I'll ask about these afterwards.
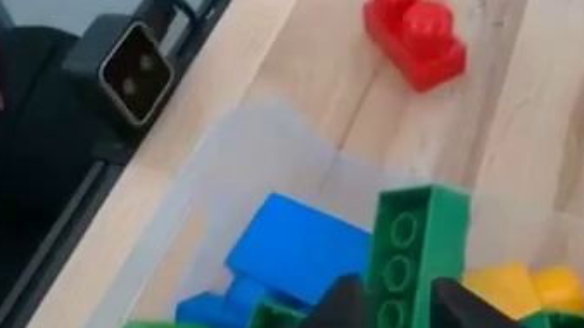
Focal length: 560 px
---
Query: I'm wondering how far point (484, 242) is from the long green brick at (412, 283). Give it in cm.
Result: 8.4 centimetres
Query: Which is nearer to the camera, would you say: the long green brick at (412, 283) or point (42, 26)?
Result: the long green brick at (412, 283)
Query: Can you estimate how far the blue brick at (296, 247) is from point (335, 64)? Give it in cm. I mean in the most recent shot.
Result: 14.0 centimetres
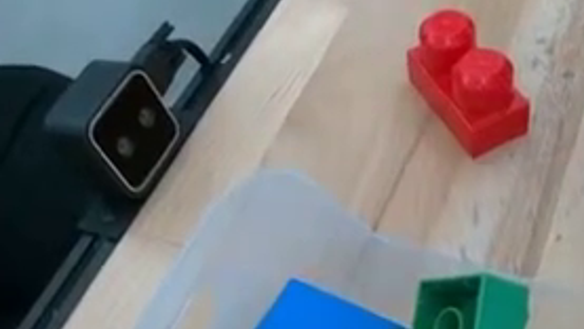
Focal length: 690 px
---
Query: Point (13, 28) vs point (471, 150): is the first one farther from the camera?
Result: yes
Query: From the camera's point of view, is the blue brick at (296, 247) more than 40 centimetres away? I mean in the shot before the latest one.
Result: no
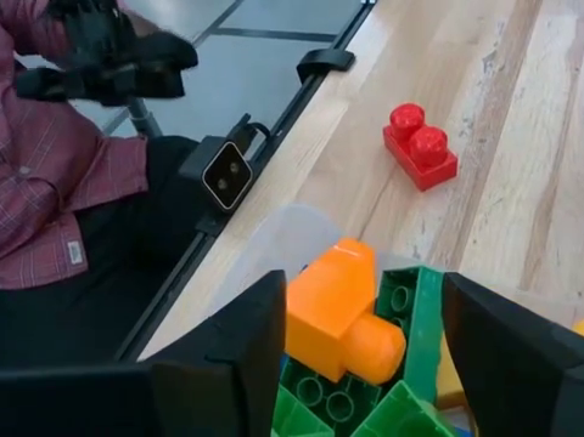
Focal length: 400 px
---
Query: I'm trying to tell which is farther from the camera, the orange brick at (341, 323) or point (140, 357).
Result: point (140, 357)
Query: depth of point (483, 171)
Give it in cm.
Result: 28.5 centimetres
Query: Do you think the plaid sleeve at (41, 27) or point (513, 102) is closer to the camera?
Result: point (513, 102)
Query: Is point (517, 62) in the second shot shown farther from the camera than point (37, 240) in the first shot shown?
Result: no
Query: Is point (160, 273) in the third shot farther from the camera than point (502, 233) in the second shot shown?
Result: yes
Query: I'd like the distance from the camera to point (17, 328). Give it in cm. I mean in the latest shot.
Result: 58.1 centimetres
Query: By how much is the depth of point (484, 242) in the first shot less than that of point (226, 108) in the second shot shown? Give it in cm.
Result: 11.7 centimetres
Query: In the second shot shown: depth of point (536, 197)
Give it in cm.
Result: 28.4 centimetres
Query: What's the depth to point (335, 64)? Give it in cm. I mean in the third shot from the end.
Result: 32.9 centimetres
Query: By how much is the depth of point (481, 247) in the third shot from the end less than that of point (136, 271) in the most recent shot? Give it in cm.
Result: 39.0 centimetres
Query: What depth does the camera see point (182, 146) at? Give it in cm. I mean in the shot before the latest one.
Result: 35.3 centimetres
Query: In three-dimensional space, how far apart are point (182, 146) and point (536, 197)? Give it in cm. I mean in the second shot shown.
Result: 17.4 centimetres
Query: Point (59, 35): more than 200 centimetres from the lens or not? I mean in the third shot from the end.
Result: no
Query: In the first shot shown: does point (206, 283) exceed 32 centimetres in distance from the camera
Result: no
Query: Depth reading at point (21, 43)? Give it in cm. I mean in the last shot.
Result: 58.2 centimetres
